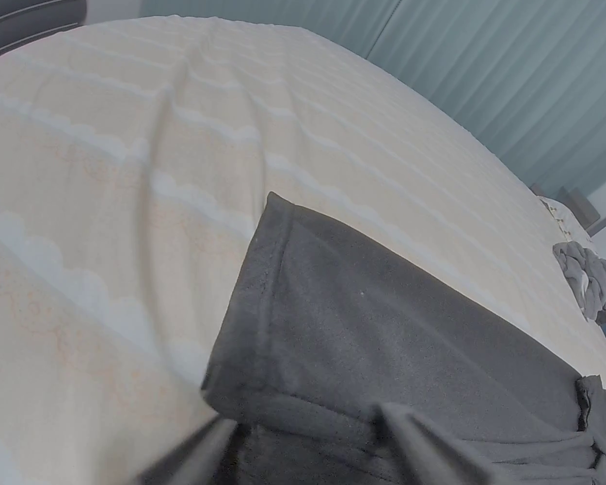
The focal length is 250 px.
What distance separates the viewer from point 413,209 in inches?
9.10

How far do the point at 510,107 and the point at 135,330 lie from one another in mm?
1823

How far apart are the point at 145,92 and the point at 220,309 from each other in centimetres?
20.2

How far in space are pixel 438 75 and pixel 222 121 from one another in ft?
5.03

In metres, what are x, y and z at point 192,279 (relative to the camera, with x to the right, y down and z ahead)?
(-0.049, 0.015, 0.106)

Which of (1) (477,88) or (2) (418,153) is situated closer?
(2) (418,153)

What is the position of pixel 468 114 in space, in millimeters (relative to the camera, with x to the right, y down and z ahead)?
(944, -780, 1246)

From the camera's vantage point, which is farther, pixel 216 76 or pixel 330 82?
pixel 330 82

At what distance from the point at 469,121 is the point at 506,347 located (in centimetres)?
158.2

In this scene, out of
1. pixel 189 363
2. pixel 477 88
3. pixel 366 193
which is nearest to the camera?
pixel 189 363

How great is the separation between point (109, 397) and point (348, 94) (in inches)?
18.55

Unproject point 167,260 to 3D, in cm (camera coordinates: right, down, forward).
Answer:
(-6.1, 0.7, 10.7)

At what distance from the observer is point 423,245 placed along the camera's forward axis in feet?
0.66

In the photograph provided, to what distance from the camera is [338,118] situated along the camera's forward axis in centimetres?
29.7

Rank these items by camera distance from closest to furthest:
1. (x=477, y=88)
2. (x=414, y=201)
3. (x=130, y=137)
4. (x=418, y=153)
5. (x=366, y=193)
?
(x=130, y=137), (x=366, y=193), (x=414, y=201), (x=418, y=153), (x=477, y=88)

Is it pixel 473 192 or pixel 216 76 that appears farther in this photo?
pixel 473 192

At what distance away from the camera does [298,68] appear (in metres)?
0.39

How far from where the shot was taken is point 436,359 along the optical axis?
0.13 meters

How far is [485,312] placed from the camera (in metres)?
0.18

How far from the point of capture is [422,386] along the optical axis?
115 mm

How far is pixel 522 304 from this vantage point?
23.0 centimetres

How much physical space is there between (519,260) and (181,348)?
43.2 centimetres

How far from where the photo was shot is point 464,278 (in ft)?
0.66
